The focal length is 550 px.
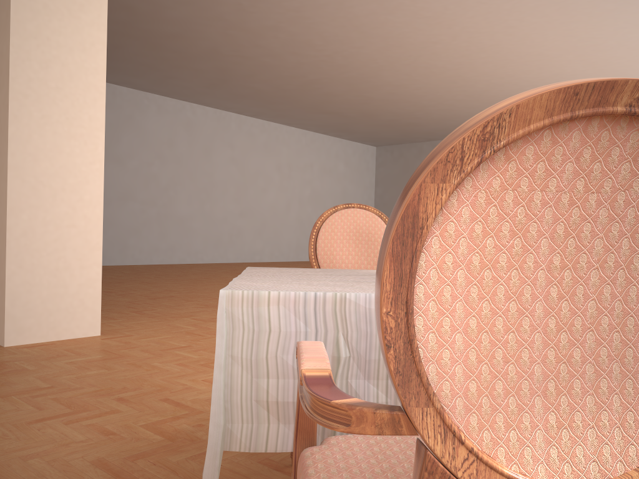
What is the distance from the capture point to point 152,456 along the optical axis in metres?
1.93

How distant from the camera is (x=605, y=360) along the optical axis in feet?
1.78

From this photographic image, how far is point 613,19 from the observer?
7.89m

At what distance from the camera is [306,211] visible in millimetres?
16992

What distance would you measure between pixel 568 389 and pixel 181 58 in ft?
35.2

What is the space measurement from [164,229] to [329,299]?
1279 cm

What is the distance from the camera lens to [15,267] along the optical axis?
3659mm

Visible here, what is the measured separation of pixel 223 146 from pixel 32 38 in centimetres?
1091

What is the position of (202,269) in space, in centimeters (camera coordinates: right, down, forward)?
(-249, 50, 1175)

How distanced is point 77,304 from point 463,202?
397 cm

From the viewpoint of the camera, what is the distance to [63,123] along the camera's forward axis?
386 centimetres

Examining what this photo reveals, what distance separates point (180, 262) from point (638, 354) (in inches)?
536

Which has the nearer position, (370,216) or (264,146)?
(370,216)

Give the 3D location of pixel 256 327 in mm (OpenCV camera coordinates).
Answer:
(-120, 153, 1045)

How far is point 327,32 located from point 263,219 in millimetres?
7627

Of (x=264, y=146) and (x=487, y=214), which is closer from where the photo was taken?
(x=487, y=214)

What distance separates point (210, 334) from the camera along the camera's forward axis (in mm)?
4275

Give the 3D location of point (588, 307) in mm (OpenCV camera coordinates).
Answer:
(260, 60, 536)

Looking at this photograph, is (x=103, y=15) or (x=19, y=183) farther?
(x=103, y=15)

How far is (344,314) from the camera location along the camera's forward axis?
1056 millimetres

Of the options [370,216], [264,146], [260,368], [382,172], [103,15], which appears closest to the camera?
[260,368]

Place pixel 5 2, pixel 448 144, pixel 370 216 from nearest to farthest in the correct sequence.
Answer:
pixel 448 144
pixel 370 216
pixel 5 2

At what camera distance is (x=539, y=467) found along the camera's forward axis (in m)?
0.53
